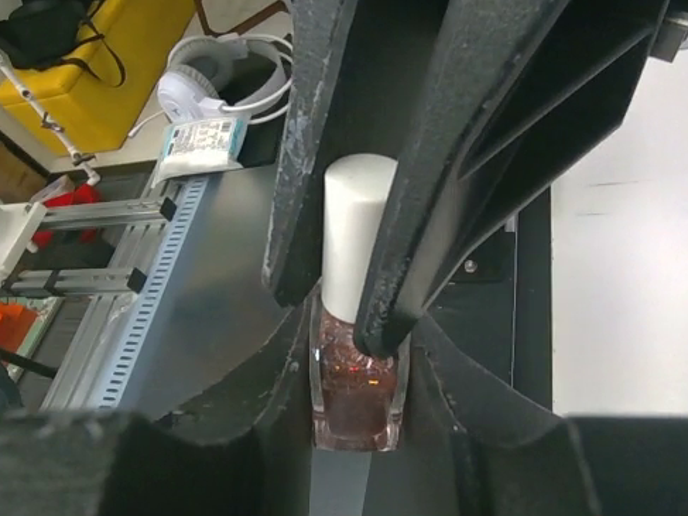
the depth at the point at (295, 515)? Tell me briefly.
Around 9.8 cm.

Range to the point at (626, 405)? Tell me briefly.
Maybe 47.5 cm.

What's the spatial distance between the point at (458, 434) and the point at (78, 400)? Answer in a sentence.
The distance is about 75.0 cm.

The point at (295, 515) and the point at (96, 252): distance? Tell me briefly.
About 85.5 cm apart.

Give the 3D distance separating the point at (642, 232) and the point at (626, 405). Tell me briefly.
Estimated: 18.6 cm.

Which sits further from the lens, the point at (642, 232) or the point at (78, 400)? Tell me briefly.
The point at (78, 400), I'd say.

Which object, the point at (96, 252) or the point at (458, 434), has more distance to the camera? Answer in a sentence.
The point at (96, 252) is farther.

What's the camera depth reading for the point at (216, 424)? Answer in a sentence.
The camera is 7.2 cm from the point at (216, 424).

